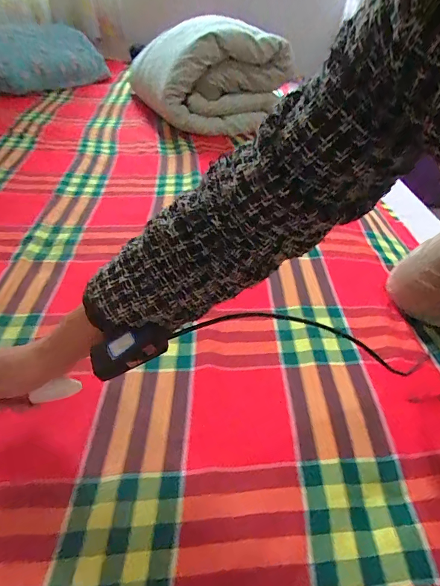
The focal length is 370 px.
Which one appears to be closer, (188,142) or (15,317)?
(15,317)

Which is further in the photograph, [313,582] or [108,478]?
[108,478]

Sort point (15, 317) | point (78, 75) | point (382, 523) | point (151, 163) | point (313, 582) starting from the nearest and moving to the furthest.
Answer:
1. point (313, 582)
2. point (382, 523)
3. point (15, 317)
4. point (151, 163)
5. point (78, 75)

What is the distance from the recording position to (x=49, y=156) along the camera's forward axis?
1.133 meters

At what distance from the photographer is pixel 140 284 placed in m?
0.341

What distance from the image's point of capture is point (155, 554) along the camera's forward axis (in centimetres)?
34.8

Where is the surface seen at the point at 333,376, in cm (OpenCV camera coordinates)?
(15.6, 11.6, 50.8)

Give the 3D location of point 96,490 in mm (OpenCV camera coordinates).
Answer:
(-130, 208, 387)

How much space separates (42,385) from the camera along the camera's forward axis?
39.6 cm

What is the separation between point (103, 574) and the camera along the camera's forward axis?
0.335 meters

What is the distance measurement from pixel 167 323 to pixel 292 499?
0.227m

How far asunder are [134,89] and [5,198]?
0.876 meters

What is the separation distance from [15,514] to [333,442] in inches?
13.89

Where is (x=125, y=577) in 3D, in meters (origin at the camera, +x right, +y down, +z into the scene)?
(-0.086, 0.258, 0.333)

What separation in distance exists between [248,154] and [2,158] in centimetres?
105.4

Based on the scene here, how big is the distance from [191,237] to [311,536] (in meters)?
0.311

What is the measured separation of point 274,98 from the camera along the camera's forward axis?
1220 mm

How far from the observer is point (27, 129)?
130.0 centimetres

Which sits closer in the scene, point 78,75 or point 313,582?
point 313,582

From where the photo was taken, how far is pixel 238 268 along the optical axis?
332 millimetres

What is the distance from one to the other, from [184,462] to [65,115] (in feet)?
4.834

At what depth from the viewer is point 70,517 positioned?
367mm

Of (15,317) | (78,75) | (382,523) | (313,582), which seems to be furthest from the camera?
(78,75)
